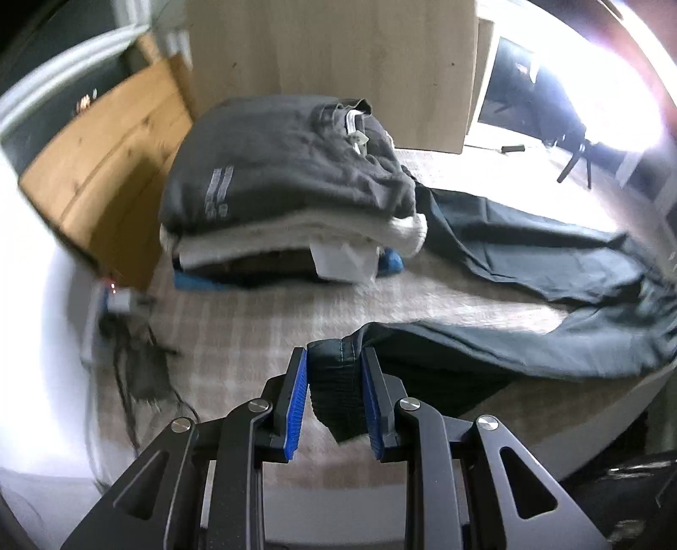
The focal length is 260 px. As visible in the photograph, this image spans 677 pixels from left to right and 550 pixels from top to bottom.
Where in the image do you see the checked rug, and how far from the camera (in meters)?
[262,322], 0.297 meters

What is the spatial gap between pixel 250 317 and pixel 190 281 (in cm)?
9.8

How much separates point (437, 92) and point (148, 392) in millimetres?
675

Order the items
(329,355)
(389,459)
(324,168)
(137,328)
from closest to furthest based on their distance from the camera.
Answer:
(389,459) < (329,355) < (324,168) < (137,328)

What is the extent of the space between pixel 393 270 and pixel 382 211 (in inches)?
5.30

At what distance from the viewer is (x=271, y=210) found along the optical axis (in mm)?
199

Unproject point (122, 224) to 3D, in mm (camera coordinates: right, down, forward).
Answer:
(-305, -87, 273)

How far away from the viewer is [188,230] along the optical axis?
0.679ft

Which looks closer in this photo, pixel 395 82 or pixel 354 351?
pixel 354 351

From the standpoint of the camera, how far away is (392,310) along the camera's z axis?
0.303 m

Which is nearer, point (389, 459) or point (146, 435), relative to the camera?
point (389, 459)

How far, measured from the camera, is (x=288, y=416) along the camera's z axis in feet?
0.243

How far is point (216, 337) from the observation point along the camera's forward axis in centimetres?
28.8

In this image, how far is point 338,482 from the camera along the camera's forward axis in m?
0.211

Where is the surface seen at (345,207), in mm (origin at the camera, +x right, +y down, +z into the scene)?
(8, -61, 198)

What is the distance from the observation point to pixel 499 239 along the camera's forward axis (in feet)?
1.123

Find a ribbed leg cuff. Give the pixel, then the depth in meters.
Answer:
[334,377], 0.114 meters

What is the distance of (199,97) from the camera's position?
357 millimetres

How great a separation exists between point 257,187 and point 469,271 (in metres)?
0.288
